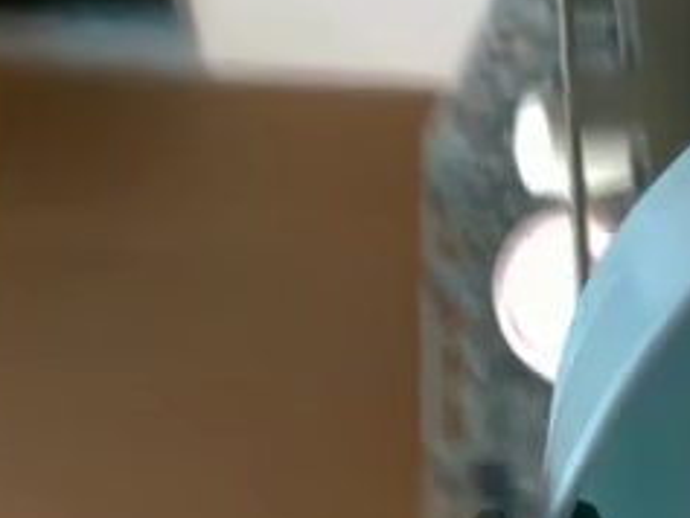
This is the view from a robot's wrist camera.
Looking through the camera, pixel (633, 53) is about 50.6 centimetres away.
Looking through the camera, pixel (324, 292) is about 108.6 centimetres away.
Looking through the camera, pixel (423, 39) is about 106.8 centimetres away.
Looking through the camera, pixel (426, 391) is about 101.8 centimetres away.
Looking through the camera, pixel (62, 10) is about 112.0 centimetres away.
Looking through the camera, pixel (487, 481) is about 91.5 centimetres away.
